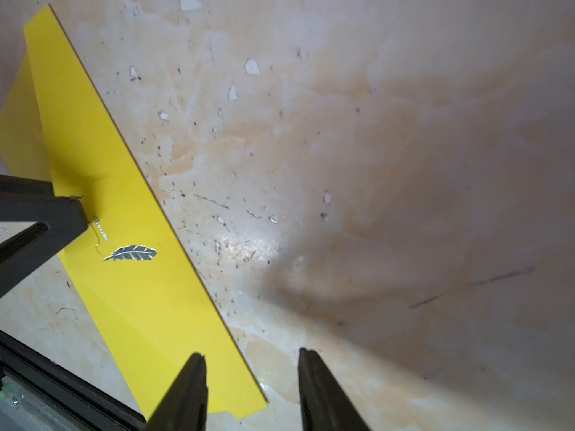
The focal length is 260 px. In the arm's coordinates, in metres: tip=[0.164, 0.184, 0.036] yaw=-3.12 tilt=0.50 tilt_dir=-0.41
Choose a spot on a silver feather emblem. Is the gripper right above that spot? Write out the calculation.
Silver feather emblem: at (131, 253)
Going straight down, the gripper lands at: (280, 322)
Offset right in the picture ≈ -0.090 m
Offset up in the picture ≈ 0.017 m
Picture right, in the arm's axes = (cos(yaw), sin(yaw)) = (cos(-3.12), sin(-3.12)) = (-1.000, -0.022)
Picture up, in the arm's axes = (-sin(yaw), cos(yaw)) = (0.022, -1.000)
Move = offset right · picture right + offset up · picture up = -0.090 · (-1.000, -0.022) + 0.017 · (0.022, -1.000) = (0.090, -0.015) m
Target = tip + move = (0.164, 0.184) + (0.090, -0.015) = (0.254, 0.169) m
Distance to move = √(0.090² + (-0.015)²) = 0.091 m
Lined up (within 0.02 m)? 0.091 ≥ 0.02, so no
